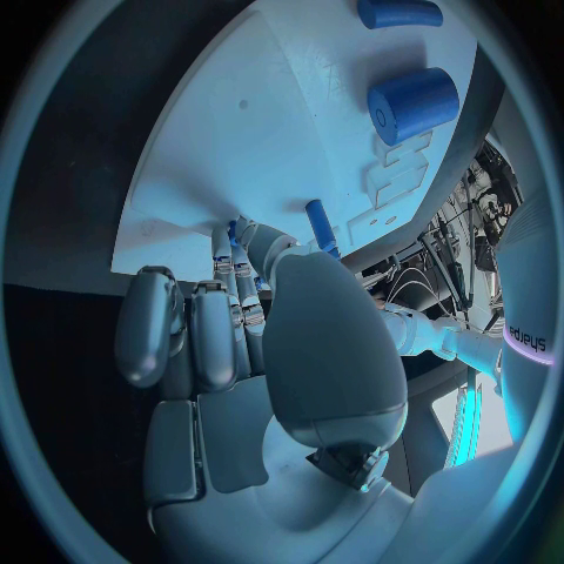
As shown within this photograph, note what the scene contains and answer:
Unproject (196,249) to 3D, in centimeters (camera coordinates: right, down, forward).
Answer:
(-9.2, -2.9, 16.6)

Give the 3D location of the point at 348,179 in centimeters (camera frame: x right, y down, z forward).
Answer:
(7.1, -8.2, 13.7)

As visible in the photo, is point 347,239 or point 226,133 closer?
point 226,133

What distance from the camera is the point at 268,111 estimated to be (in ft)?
0.231

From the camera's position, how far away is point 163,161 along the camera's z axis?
0.236ft

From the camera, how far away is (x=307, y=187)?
0.135m

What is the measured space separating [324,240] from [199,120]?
0.372ft

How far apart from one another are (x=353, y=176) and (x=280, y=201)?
0.077 meters

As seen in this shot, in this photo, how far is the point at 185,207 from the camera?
108 mm

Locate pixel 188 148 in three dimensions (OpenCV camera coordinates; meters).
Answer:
(-0.053, -0.063, 0.073)

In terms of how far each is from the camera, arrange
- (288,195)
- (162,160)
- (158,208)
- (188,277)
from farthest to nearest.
(188,277) → (288,195) → (158,208) → (162,160)

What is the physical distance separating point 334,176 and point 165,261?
0.638 feet

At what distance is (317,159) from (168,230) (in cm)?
13.9

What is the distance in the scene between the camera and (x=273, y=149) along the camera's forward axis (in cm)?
9.4

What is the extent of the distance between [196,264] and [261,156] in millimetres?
145

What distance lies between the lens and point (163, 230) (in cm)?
11.9

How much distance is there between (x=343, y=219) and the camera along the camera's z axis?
205mm

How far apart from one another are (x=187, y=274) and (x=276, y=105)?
19.8cm

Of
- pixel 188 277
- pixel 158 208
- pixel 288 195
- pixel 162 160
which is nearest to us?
pixel 162 160

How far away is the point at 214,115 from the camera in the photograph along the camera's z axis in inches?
2.49

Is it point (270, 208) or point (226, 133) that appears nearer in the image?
point (226, 133)

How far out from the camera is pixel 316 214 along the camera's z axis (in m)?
0.138

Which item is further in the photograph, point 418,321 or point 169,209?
point 418,321
